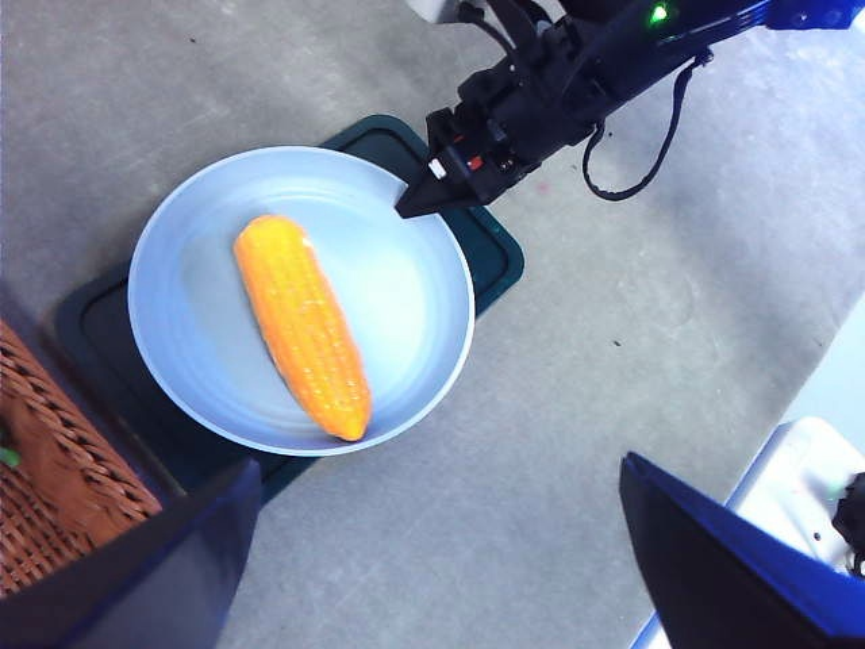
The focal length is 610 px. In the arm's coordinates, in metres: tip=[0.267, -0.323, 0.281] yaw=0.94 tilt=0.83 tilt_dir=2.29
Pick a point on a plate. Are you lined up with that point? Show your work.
Plate: at (398, 271)
Going straight down, the gripper lands at: (341, 569)
Error right in the picture ≈ 0.025 m
Error up in the picture ≈ 0.188 m
Picture right, in the arm's axes = (cos(yaw), sin(yaw)) = (cos(0.94), sin(0.94)) = (0.590, 0.808)
Picture up, in the arm's axes = (-sin(yaw), cos(yaw)) = (-0.808, 0.590)
Move = error right · picture right + error up · picture up = 0.025 · (0.590, 0.808) + 0.188 · (-0.808, 0.590) = (-0.137, 0.131) m
Target = tip + move = (0.267, -0.323) + (-0.137, 0.131) = (0.130, -0.192) m
Distance to move = √((-0.137)² + 0.131²) = 0.190 m
Lined up (within 0.02 m)? 0.190 ≥ 0.02, so no
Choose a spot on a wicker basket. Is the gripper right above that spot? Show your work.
Wicker basket: at (73, 496)
Going straight down, the gripper lands at: (341, 569)
Error right in the picture ≈ -0.133 m
Error up in the picture ≈ 0.029 m
Picture right, in the arm's axes = (cos(yaw), sin(yaw)) = (cos(0.94), sin(0.94)) = (0.590, 0.808)
Picture up, in the arm's axes = (-sin(yaw), cos(yaw)) = (-0.808, 0.590)
Move = error right · picture right + error up · picture up = -0.133 · (0.590, 0.808) + 0.029 · (-0.808, 0.590) = (-0.102, -0.090) m
Target = tip + move = (0.267, -0.323) + (-0.102, -0.090) = (0.165, -0.413) m
Distance to move = √((-0.102)² + (-0.090)²) = 0.136 m
Lined up (within 0.02 m)? 0.136 ≥ 0.02, so no
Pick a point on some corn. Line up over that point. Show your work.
Corn: at (299, 314)
Going straight down, the gripper lands at: (341, 569)
Error right in the picture ≈ -0.036 m
Error up in the picture ≈ 0.134 m
Picture right, in the arm's axes = (cos(yaw), sin(yaw)) = (cos(0.94), sin(0.94)) = (0.590, 0.808)
Picture up, in the arm's axes = (-sin(yaw), cos(yaw)) = (-0.808, 0.590)
Move = error right · picture right + error up · picture up = -0.036 · (0.590, 0.808) + 0.134 · (-0.808, 0.590) = (-0.130, 0.050) m
Target = tip + move = (0.267, -0.323) + (-0.130, 0.050) = (0.137, -0.273) m
Distance to move = √((-0.130)² + 0.050²) = 0.139 m
Lined up before moving (within 0.02 m)? 0.139 ≥ 0.02, so no
